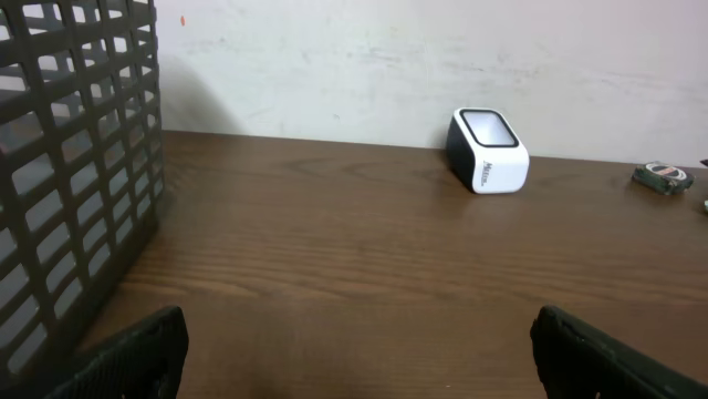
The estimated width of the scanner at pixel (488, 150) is 4.7in.
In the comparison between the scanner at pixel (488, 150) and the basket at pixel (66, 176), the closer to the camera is the basket.
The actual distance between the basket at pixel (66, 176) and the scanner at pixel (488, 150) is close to 17.5in.
